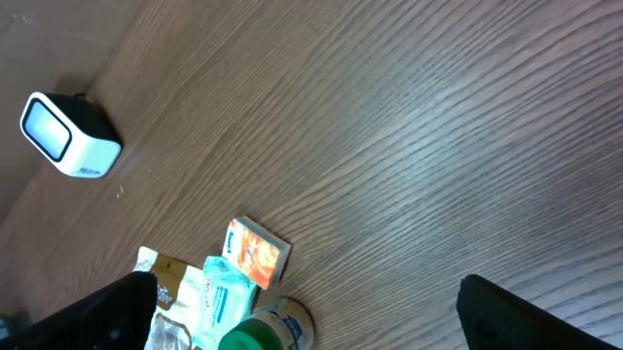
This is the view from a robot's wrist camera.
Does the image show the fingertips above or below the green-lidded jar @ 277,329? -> above
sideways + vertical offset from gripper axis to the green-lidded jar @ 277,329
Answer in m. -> 0.031 to the left, 0.196 down
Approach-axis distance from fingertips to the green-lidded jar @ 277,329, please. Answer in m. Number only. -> 0.146
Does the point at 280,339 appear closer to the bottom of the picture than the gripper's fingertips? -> yes
